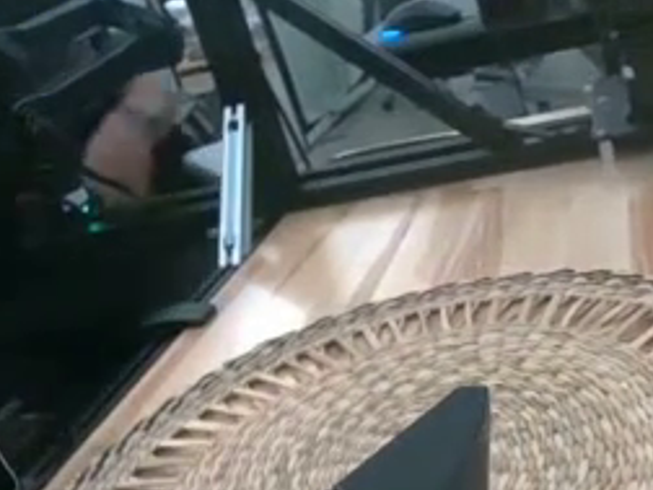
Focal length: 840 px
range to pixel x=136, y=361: 59.7 cm
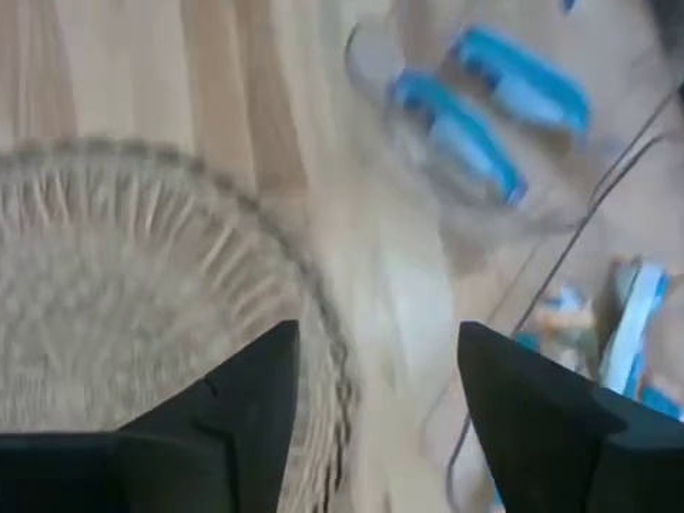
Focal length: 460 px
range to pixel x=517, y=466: 8.0 cm
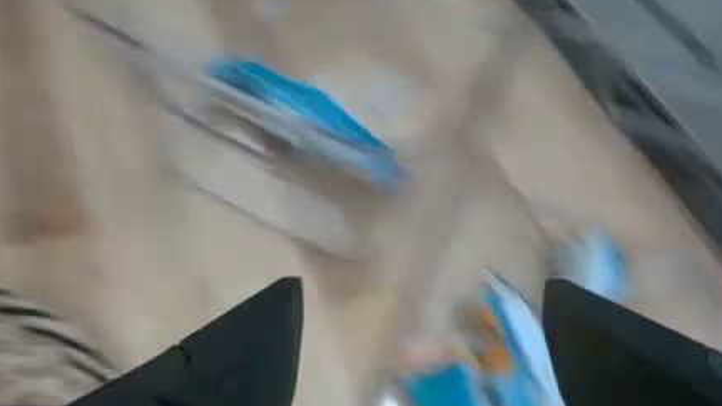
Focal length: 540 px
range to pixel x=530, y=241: 29.3 cm
